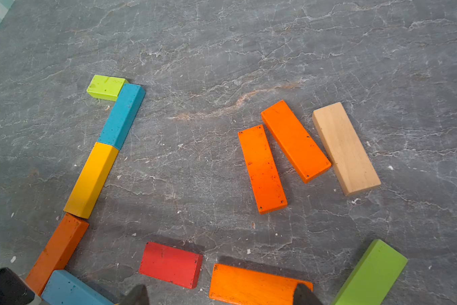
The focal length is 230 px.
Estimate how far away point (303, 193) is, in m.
0.235
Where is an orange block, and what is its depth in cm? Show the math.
Location: (310, 162)
Opposite edges: (272, 106), (319, 175)
Size in pixels = sqrt((319 - 272)^2 + (175 - 106)^2) = 83 px
Actual size: about 9.0 cm
Depth = focal length * actual size / size in pixels = 230 * 9.0 / 83 = 24.9 cm
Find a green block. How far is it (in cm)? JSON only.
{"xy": [372, 277], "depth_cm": 18.7}
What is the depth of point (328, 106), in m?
0.244
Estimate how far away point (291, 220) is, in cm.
22.9
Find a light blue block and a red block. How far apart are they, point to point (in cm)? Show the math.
Light blue block: at (122, 115), depth: about 31.0 cm
Red block: at (171, 265), depth: about 22.7 cm
Gap in the image plane: about 18.2 cm
Depth gap = 31.0 - 22.7 = 8.3 cm
Straight-line distance = sqrt(gap in the image plane^2 + depth gap^2) = sqrt(18.2^2 + 8.3^2) = 20.0 cm
